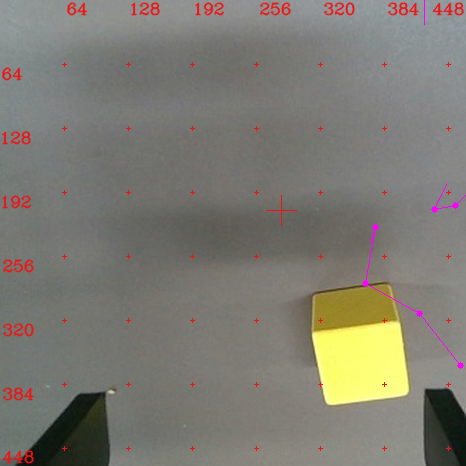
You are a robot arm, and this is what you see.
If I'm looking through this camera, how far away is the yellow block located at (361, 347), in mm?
about 296 millimetres

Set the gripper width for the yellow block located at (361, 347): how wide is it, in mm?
about 50 millimetres

